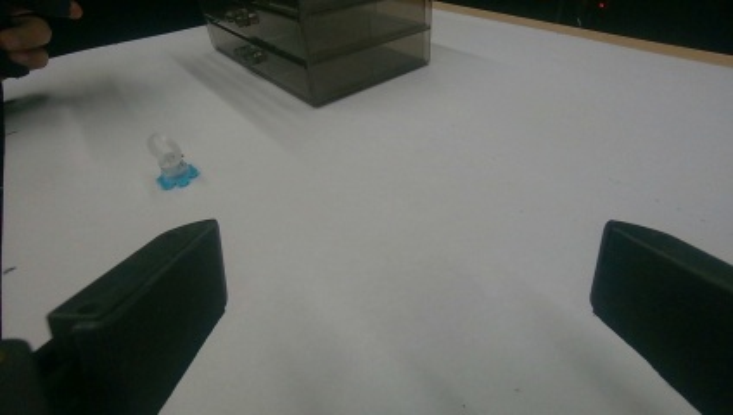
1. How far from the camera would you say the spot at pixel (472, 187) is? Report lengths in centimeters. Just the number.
21.4
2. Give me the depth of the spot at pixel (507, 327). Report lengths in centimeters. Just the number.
14.6
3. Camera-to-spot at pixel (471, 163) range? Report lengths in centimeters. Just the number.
23.2
